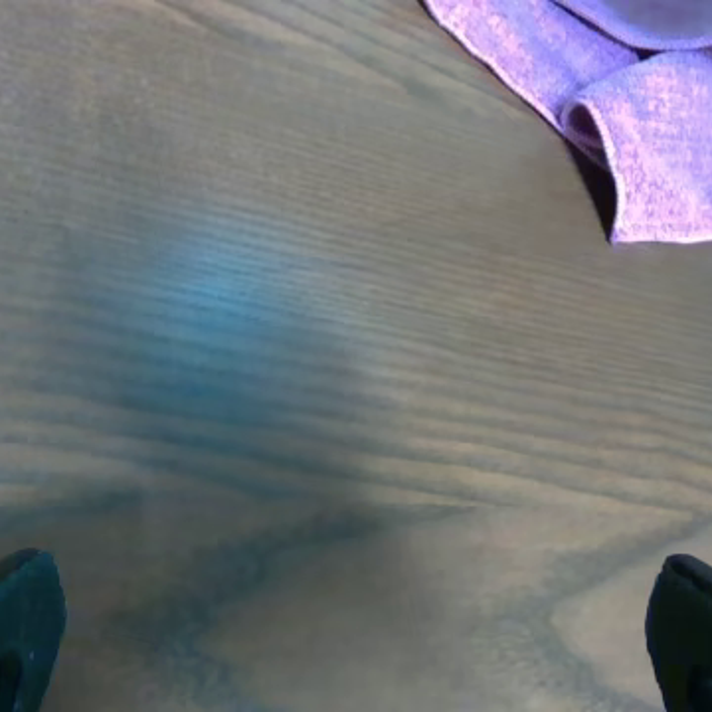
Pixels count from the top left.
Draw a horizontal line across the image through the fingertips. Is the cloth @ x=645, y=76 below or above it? above
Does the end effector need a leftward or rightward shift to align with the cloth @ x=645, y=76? right
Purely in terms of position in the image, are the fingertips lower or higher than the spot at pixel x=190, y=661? higher
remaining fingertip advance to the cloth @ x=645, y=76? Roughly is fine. around 11 in
